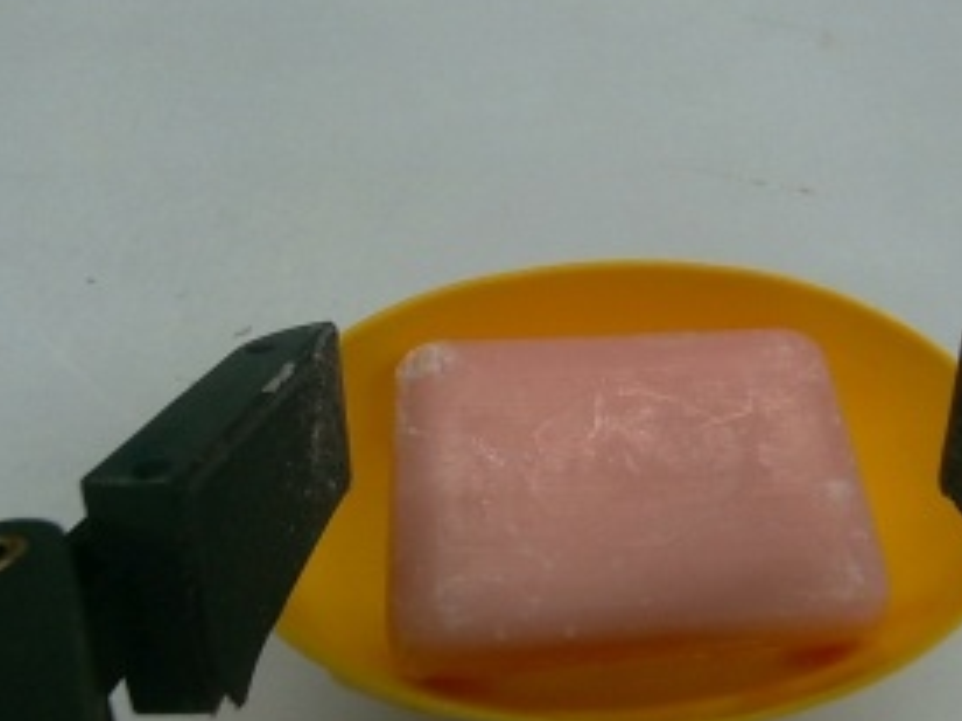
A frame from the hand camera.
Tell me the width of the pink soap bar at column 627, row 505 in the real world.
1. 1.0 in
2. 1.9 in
2
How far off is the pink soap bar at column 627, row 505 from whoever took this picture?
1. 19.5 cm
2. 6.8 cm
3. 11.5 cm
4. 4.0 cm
3
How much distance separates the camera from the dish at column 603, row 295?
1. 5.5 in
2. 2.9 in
1
